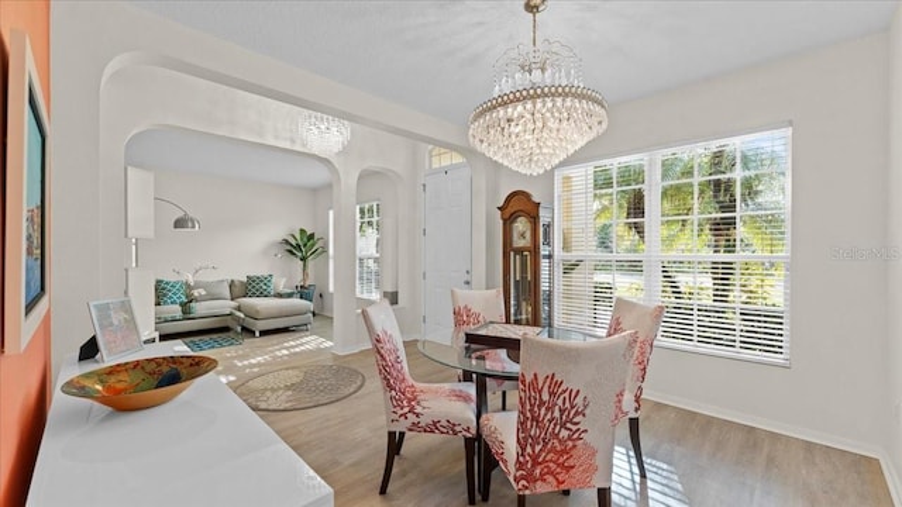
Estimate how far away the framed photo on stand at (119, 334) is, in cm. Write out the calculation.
Edges: (107, 299), (120, 358)
Physical span: about 27.7 cm
Apparent span = sqrt((120 - 107)^2 + (358 - 299)^2) = 60 px
Focal length: about 390 px
Distance from the camera = focal length * physical span / apparent span = 390 * 27.7 / 60 = 180.1 cm
